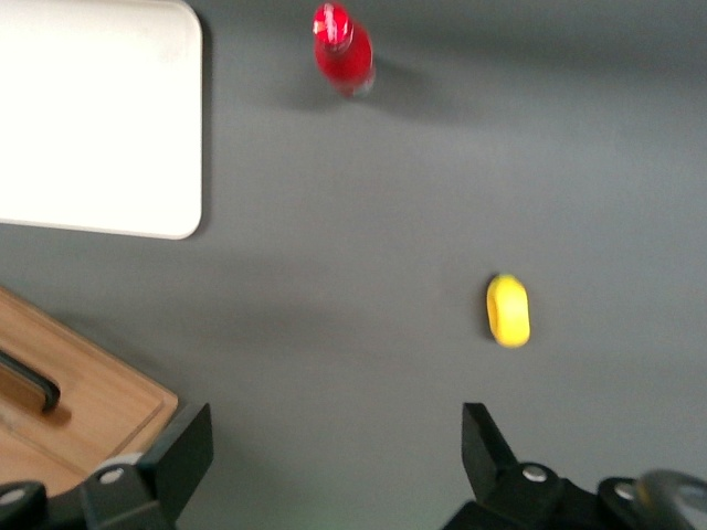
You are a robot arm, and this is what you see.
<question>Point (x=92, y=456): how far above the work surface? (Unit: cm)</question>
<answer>14.4 cm</answer>
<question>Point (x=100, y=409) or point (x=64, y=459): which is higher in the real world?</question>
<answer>point (x=64, y=459)</answer>
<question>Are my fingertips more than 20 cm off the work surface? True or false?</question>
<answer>true</answer>
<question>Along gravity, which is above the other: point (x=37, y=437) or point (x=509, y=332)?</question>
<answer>point (x=37, y=437)</answer>
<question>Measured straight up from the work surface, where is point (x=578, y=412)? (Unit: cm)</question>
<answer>0.0 cm</answer>
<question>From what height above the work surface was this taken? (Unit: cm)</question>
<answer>51.5 cm</answer>
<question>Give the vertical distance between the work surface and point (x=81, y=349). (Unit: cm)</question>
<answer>2.1 cm</answer>
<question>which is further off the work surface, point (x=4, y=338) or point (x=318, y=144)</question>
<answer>point (x=4, y=338)</answer>
